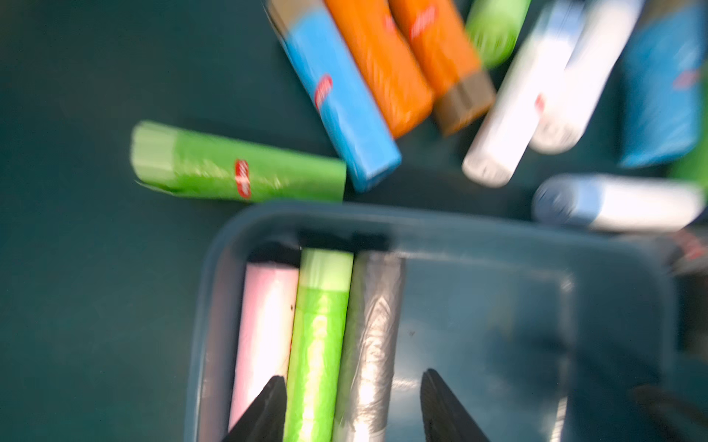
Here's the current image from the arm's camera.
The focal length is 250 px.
Relative to the camera, the loose green roll at 236,172 sits at a depth of 6.9 in.
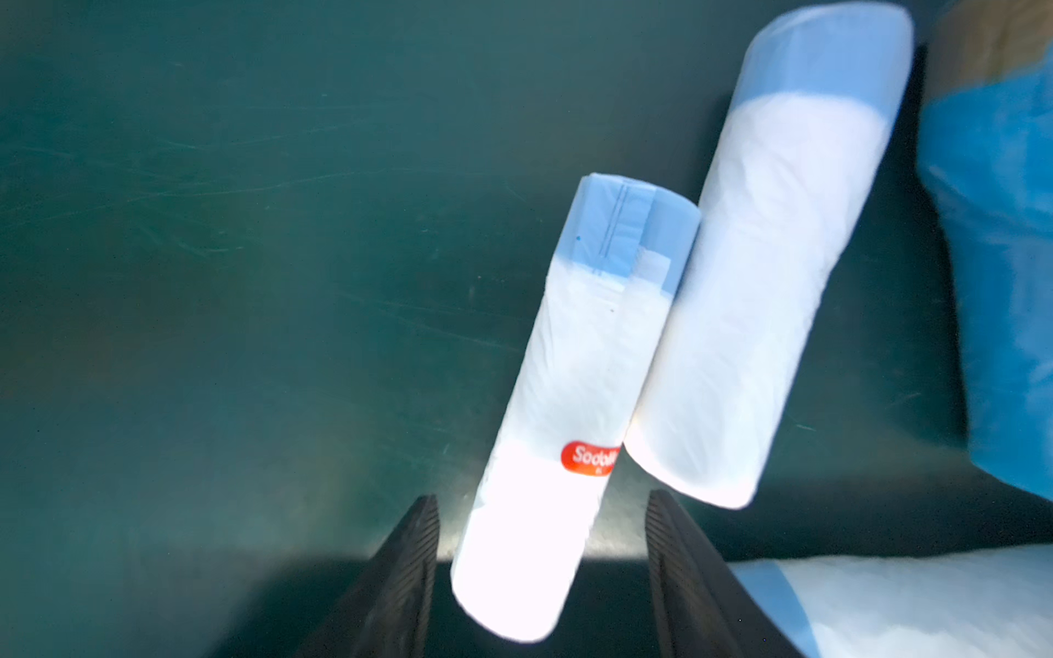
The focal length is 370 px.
Relative to the camera, the white roll at 569,370 sits at a depth of 4.6 in.
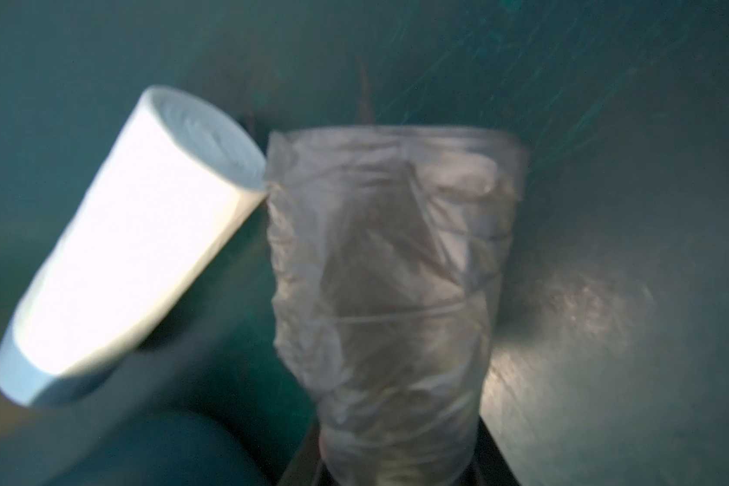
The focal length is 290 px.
Relative to the camera, the white roll at 133,238 sits at a depth of 4.2 in.
